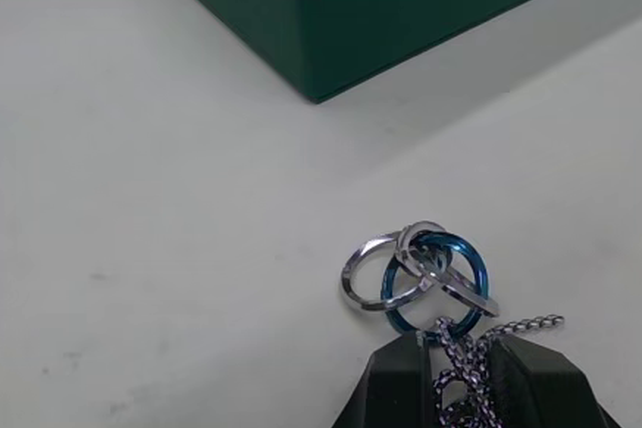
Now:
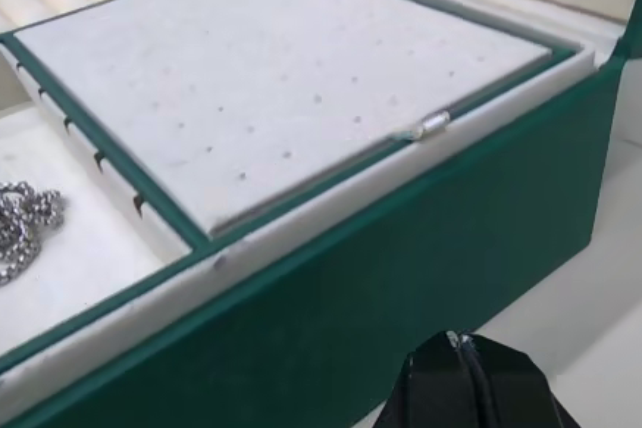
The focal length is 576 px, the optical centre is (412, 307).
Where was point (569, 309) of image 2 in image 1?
out of view
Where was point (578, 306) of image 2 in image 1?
out of view
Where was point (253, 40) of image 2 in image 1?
out of view
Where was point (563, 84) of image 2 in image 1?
out of view
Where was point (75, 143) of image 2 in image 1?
out of view
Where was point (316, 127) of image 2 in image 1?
out of view
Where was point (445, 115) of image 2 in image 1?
out of view
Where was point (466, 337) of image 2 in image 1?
on the gripper
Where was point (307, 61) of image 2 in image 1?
out of view
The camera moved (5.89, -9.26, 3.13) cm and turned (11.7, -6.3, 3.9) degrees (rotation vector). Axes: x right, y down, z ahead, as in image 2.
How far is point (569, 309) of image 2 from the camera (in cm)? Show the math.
Same point in image 1: out of view, so can't triangulate
Depth by eye ≈ 16.0 cm
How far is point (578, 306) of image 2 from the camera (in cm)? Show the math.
Same point in image 1: out of view, so can't triangulate
Depth by eye ≈ 16.1 cm
